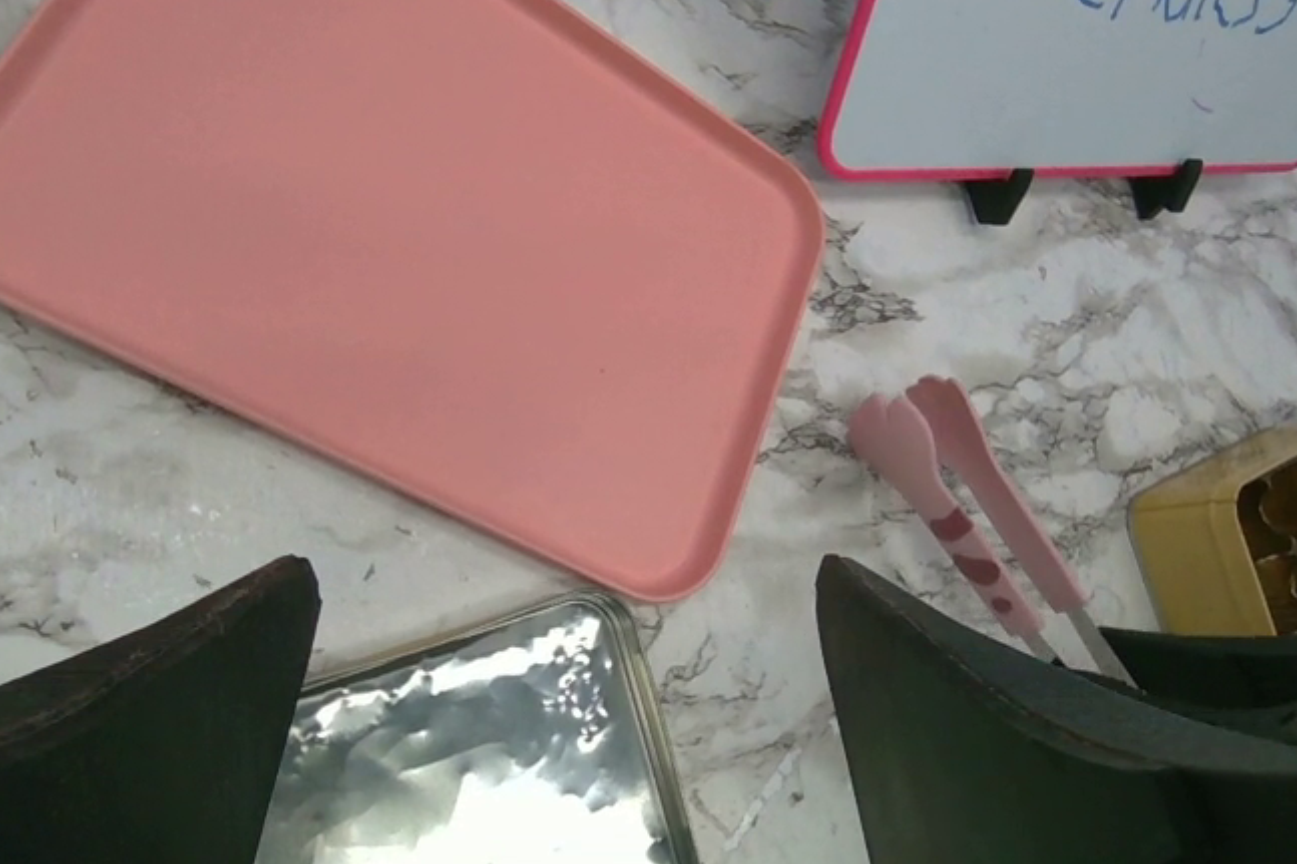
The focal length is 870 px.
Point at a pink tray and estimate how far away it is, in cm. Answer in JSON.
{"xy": [351, 193], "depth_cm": 33.0}
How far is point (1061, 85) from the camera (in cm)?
43.0
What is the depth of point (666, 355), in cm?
37.7
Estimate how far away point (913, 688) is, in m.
0.103
